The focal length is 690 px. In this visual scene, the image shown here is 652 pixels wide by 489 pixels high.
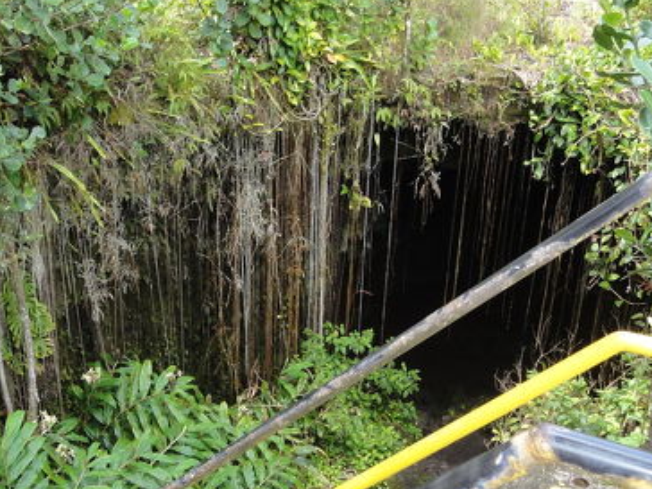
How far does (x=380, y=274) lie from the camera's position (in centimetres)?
731

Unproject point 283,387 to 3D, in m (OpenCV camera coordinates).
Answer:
(-0.36, 1.20, 5.71)

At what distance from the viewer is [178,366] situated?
17.1ft

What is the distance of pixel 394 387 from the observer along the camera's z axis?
669 cm

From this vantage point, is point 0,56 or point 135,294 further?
point 135,294

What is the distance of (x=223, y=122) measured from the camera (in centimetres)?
473

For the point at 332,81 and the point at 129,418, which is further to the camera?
the point at 332,81

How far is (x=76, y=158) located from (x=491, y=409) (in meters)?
3.09

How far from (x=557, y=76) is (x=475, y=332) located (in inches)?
124

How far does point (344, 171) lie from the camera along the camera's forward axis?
237 inches

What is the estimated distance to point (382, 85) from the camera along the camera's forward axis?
5.84 m

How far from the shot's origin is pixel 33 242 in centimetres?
379

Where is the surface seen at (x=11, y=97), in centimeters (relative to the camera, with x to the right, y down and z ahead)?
(-146, -68, 311)

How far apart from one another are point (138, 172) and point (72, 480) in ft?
6.11

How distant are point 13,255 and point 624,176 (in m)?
4.55

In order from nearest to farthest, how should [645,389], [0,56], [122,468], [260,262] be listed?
[0,56] < [122,468] < [645,389] < [260,262]

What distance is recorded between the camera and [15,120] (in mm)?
3308

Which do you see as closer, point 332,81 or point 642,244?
point 642,244

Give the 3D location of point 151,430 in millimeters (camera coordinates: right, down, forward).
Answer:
(-1105, 1178, 4214)

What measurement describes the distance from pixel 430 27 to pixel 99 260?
130 inches

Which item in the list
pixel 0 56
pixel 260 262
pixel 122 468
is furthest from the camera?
pixel 260 262

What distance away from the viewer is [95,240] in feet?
14.0

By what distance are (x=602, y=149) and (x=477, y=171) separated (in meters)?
1.37
